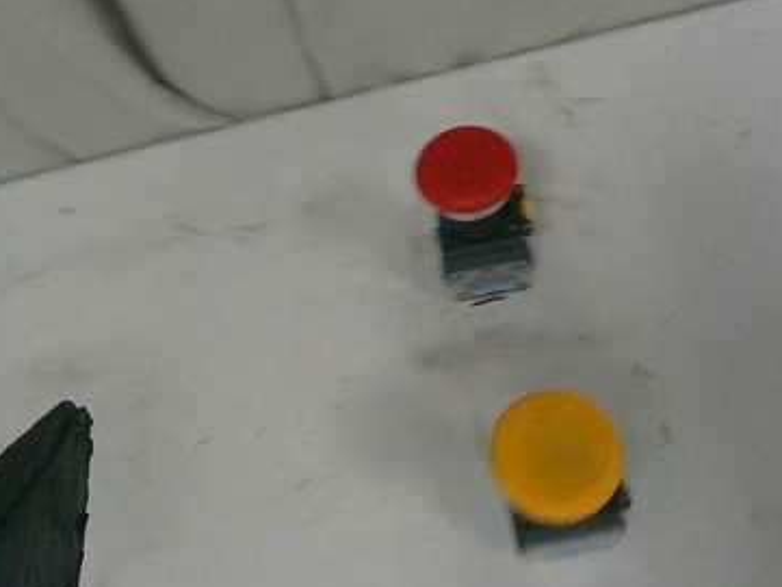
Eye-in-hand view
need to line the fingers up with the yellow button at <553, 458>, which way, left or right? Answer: right
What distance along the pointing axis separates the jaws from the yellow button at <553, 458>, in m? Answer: 0.102
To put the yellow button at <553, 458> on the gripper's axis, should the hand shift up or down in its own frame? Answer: down
